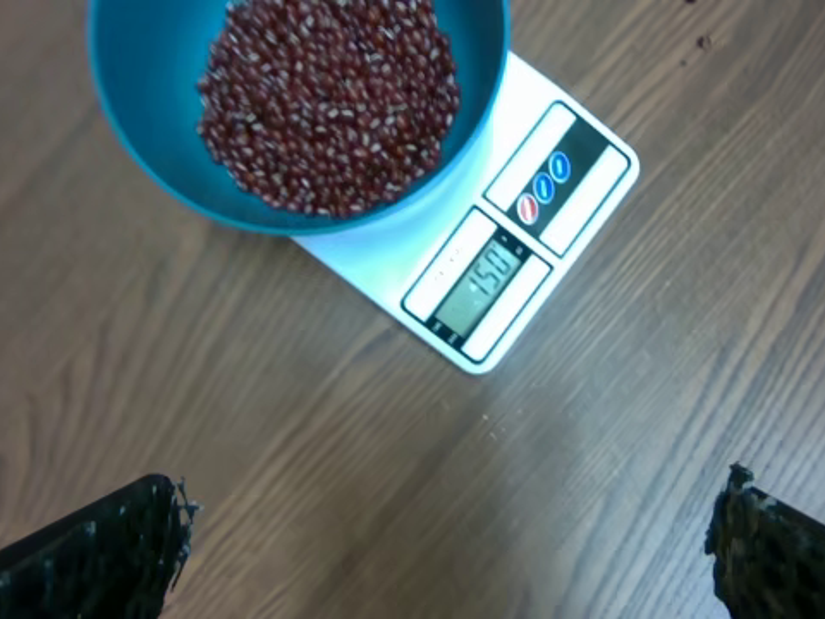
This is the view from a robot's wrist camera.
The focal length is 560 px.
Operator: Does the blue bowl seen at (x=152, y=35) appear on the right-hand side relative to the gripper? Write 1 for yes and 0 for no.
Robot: 0
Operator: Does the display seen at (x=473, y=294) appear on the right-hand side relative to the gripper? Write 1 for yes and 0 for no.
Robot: 1
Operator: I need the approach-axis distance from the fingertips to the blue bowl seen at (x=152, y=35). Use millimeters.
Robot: About 207 millimeters.
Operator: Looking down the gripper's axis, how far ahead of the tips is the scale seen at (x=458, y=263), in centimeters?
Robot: About 20.9 centimeters.
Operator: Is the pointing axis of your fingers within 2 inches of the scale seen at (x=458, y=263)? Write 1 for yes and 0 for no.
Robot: 1
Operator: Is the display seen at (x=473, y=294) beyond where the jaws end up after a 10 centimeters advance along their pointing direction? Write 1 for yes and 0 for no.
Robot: 1
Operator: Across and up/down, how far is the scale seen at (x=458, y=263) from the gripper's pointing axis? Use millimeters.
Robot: 2 millimeters to the right; 37 millimeters down.
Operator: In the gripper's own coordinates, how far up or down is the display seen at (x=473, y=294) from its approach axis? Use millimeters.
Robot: 53 millimeters down.
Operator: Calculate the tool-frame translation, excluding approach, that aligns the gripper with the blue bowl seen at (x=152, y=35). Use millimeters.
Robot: 136 millimeters to the left; 74 millimeters up.
